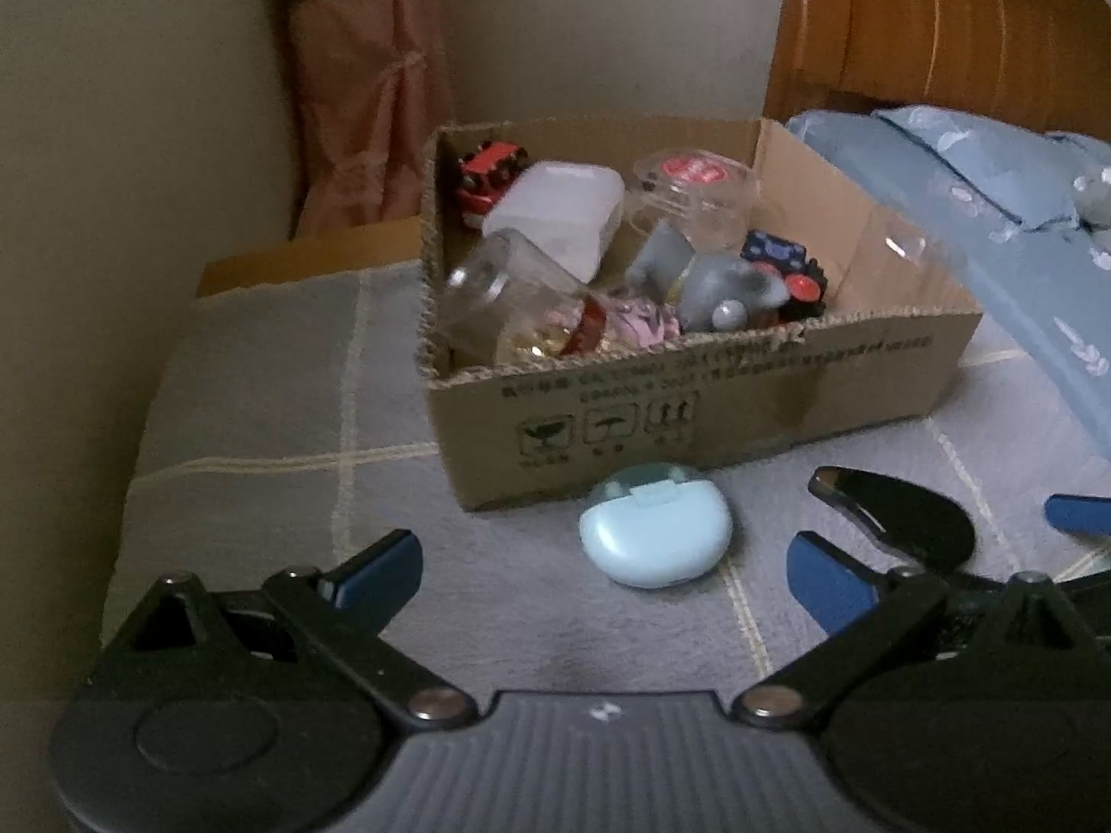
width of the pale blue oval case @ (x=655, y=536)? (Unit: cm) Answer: About 5.8 cm, judging by the image.
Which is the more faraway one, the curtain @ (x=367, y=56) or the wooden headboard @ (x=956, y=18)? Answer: It would be the wooden headboard.
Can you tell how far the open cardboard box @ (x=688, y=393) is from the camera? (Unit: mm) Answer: I'd say 207 mm.
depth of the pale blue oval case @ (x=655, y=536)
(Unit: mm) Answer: Depth: 204 mm.
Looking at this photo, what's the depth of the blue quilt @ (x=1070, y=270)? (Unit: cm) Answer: Looks like 67.6 cm.
